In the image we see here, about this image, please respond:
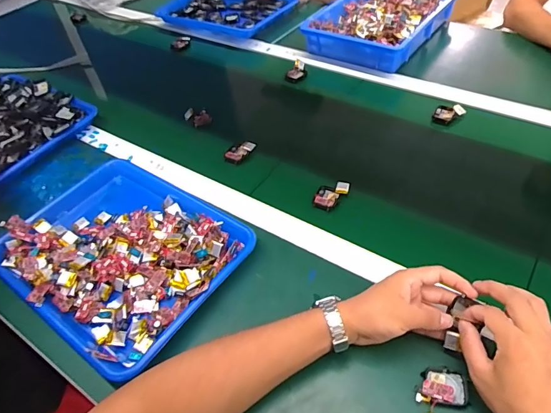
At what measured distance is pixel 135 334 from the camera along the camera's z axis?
19.68 inches

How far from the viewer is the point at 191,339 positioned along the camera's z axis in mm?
489

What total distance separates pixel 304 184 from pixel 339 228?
0.303ft

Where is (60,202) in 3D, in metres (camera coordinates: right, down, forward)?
(-0.338, -0.006, 0.660)

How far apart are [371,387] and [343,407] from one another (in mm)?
37

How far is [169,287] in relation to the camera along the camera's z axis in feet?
1.75

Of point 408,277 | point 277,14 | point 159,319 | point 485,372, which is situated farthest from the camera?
point 277,14

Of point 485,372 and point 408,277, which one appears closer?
point 485,372

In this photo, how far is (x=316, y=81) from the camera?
0.86 meters

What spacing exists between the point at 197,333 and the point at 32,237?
313 millimetres

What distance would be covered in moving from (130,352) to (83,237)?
211 millimetres

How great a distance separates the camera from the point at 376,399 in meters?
0.43

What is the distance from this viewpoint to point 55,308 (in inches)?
20.86

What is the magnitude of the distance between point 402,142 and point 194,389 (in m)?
0.54

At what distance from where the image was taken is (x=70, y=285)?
548mm

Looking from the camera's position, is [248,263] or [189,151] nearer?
[248,263]

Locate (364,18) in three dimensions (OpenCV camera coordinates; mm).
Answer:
(205, -430, 925)

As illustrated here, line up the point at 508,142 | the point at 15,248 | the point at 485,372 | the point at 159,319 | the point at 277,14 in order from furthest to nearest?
1. the point at 277,14
2. the point at 508,142
3. the point at 15,248
4. the point at 159,319
5. the point at 485,372

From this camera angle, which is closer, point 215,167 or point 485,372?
point 485,372

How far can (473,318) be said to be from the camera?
15.96 inches

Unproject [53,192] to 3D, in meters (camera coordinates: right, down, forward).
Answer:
(-0.377, -0.023, 0.715)

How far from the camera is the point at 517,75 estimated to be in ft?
2.70

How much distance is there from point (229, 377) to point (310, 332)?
9.1 cm
